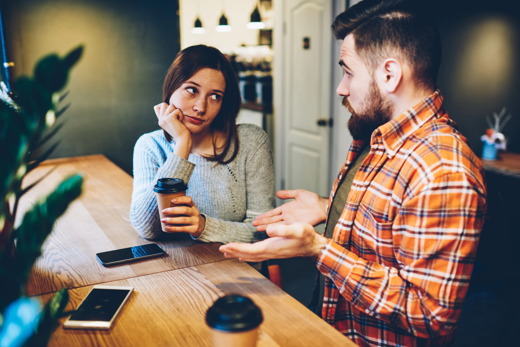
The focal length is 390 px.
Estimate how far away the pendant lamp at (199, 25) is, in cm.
669.1
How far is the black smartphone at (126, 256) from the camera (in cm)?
119.4
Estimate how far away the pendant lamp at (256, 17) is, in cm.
479.7
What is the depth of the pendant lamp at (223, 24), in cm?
525.8
